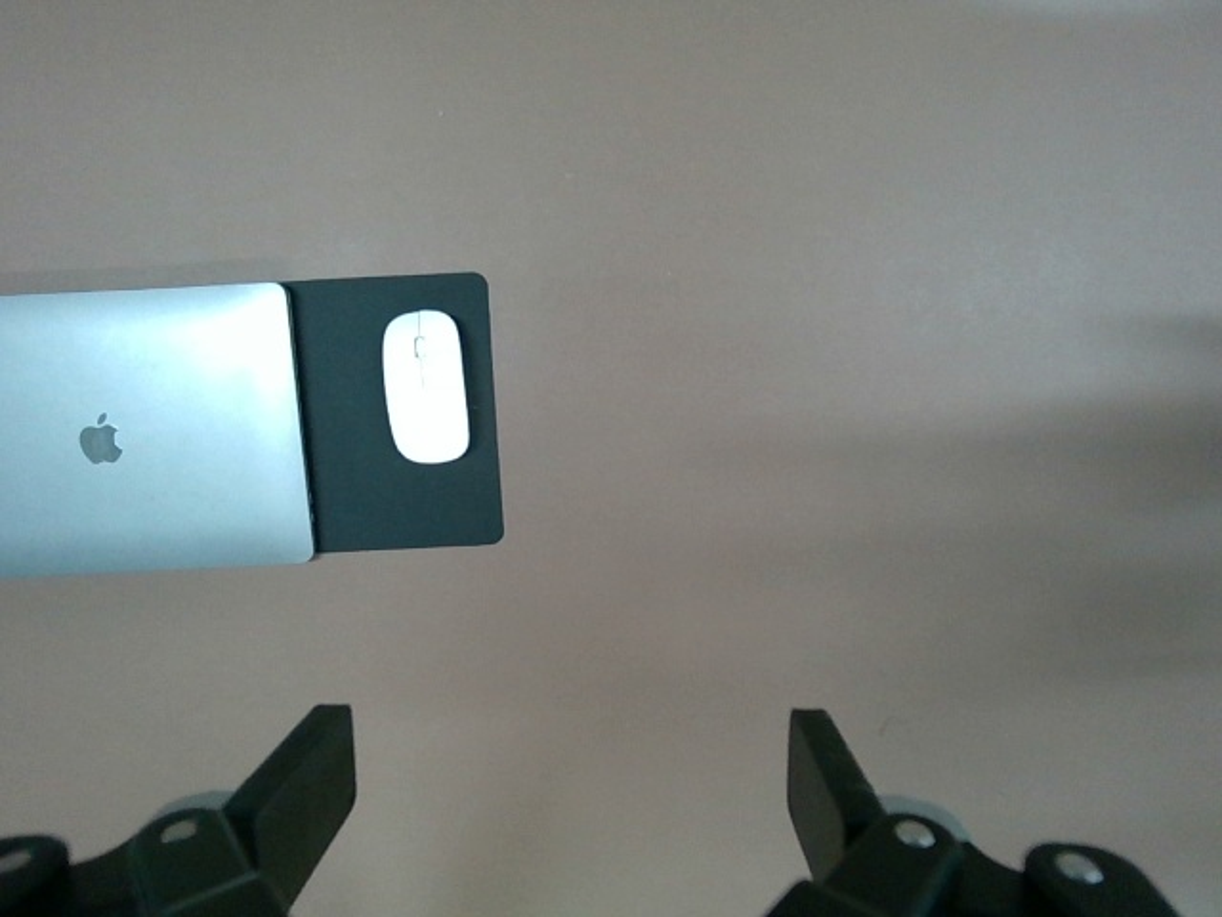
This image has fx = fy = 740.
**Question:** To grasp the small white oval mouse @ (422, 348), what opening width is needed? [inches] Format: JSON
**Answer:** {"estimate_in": 2.2}

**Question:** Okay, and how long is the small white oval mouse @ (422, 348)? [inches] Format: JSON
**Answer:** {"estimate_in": 4.4}

